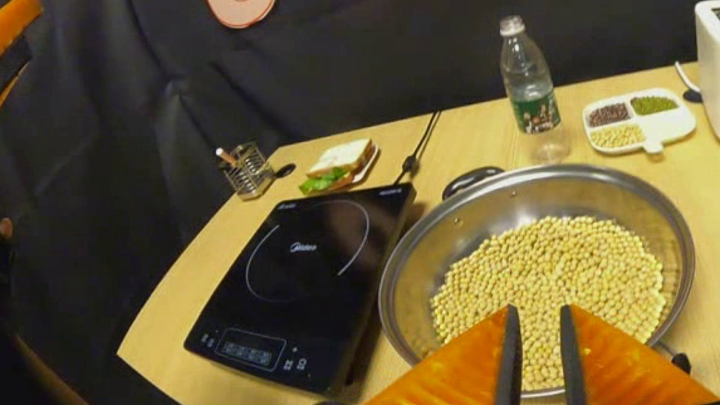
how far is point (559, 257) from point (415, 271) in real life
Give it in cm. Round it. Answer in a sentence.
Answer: A straight line from point (415, 271) to point (559, 257) would be 13 centimetres long.
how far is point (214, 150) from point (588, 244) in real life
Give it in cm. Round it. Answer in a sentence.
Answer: A straight line from point (588, 244) to point (214, 150) would be 102 centimetres long.
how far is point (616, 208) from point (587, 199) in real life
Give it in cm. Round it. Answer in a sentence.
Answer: A straight line from point (587, 199) to point (616, 208) would be 3 centimetres long.
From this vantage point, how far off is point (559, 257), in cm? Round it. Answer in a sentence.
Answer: In this image, the depth of point (559, 257) is roughly 31 centimetres.
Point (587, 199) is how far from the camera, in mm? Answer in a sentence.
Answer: Looking through the camera, point (587, 199) is about 324 millimetres away.
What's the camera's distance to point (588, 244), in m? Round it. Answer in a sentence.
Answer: From where the picture was taken, point (588, 244) is about 0.30 metres away.
